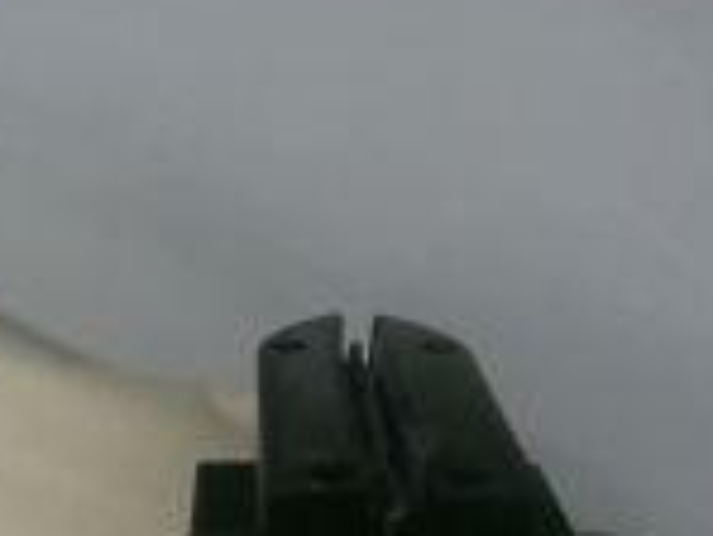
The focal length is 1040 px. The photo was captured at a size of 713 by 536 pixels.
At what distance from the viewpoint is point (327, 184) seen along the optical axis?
17.0 cm

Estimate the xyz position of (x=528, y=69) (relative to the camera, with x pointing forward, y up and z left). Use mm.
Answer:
(187, 34, -29)

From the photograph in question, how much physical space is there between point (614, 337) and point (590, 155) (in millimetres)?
34

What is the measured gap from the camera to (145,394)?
0.481 feet

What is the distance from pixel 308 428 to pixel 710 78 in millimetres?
129

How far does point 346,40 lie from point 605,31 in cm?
4.6

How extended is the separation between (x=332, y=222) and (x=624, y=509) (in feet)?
0.200

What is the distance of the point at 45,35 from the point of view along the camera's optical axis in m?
0.183

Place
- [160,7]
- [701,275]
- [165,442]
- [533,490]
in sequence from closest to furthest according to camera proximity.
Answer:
[533,490] < [165,442] < [701,275] < [160,7]

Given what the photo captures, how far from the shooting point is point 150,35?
0.185m

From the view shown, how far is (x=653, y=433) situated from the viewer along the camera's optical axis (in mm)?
151

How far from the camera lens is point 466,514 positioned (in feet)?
0.250

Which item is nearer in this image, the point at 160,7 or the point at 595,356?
the point at 595,356

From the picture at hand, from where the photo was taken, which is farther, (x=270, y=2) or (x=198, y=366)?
(x=270, y=2)

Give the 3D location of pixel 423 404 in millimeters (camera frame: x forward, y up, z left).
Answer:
(90, -12, -6)

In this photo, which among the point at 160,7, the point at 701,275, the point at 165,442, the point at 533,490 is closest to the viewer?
the point at 533,490

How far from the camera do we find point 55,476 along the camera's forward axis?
139 mm

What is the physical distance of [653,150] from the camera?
0.588 feet

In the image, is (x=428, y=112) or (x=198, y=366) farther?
(x=428, y=112)

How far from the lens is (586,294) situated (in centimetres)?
16.3

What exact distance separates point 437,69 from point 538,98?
18 mm

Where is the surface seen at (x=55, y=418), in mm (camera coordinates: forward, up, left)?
(143, -21, 43)
